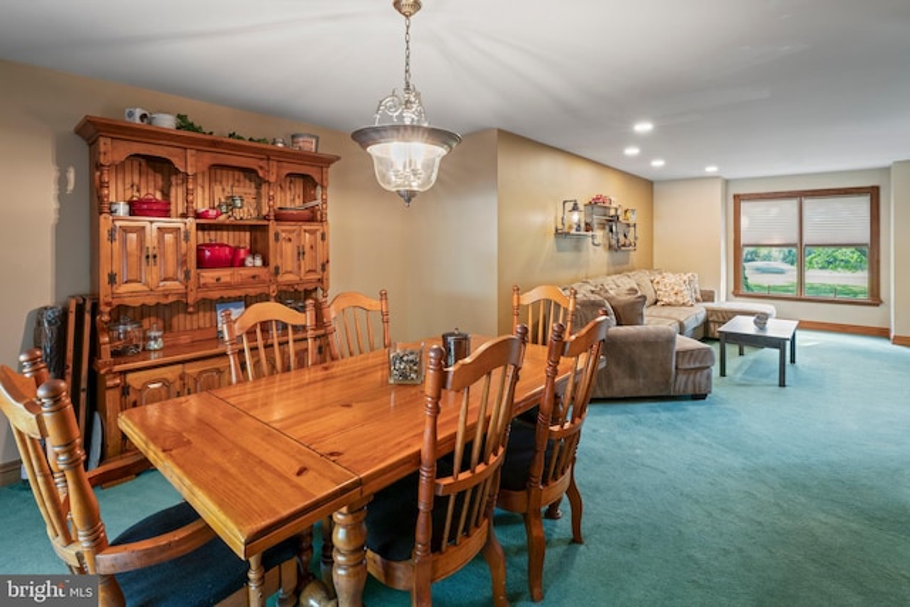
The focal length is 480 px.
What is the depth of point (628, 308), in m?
4.21
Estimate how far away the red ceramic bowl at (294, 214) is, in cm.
373.4
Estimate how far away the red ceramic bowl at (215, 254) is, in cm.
335.7
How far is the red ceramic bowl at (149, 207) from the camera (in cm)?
302.9
